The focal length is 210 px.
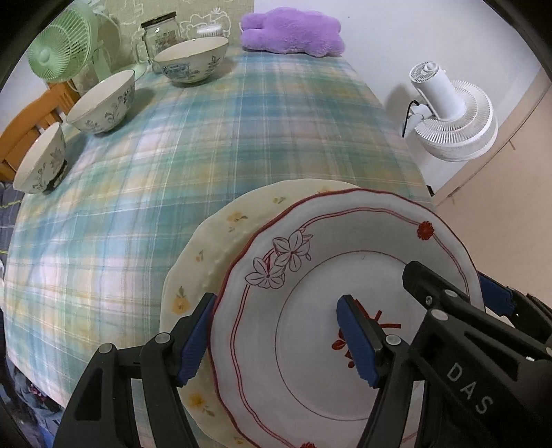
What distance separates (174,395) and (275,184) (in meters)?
0.14

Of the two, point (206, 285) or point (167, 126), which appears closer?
point (206, 285)

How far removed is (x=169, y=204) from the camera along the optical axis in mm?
182

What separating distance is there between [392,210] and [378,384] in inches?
3.99

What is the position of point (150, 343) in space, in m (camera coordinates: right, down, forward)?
(-0.051, 0.041, 0.066)

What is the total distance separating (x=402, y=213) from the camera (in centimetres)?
11.9

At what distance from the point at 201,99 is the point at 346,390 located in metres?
0.36

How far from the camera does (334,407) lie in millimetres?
100

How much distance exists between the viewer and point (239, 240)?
4.88 inches

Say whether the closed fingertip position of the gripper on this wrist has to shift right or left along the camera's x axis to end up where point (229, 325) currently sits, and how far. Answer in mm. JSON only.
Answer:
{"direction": "left", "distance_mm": 24}

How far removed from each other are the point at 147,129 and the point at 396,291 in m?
0.33

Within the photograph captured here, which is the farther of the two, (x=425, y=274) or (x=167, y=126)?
(x=167, y=126)

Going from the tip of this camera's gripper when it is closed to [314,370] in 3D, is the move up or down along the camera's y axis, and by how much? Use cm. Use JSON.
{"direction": "down", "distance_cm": 4.5}

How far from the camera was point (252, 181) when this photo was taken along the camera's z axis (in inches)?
7.67

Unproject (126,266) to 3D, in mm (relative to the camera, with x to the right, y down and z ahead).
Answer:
(-140, 24, 158)

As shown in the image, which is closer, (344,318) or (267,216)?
(344,318)

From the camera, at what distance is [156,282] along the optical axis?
0.16 meters

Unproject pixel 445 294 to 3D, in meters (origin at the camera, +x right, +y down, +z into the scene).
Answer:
(0.074, 0.024, 0.071)

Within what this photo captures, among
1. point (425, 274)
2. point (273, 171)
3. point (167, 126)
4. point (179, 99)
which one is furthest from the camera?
point (179, 99)

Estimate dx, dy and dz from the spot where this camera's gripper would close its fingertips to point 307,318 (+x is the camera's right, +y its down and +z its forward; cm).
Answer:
(1.8, 1.2, -1.0)

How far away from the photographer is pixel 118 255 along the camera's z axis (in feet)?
0.53

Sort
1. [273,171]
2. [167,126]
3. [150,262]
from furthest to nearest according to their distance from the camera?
1. [167,126]
2. [273,171]
3. [150,262]

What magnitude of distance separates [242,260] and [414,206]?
113 millimetres

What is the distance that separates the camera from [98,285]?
14.8 centimetres

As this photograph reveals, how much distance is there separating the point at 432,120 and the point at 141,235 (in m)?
0.68

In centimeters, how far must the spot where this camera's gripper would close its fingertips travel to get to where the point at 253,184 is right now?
11.0

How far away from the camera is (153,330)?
0.14 meters
